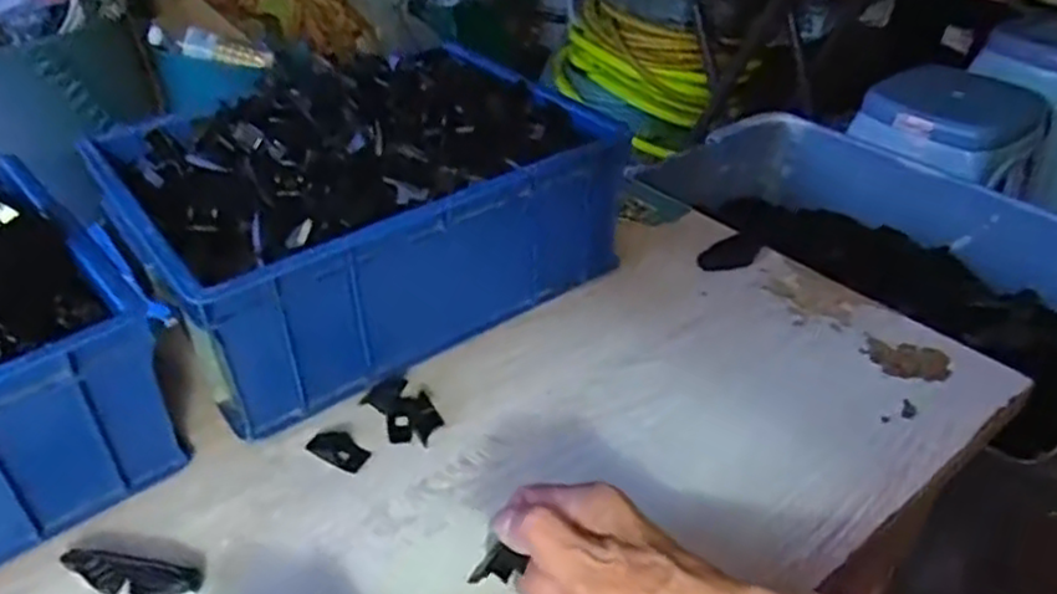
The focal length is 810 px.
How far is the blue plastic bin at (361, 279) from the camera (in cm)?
64.2
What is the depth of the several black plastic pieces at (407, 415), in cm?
55.0
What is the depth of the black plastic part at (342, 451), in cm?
52.8
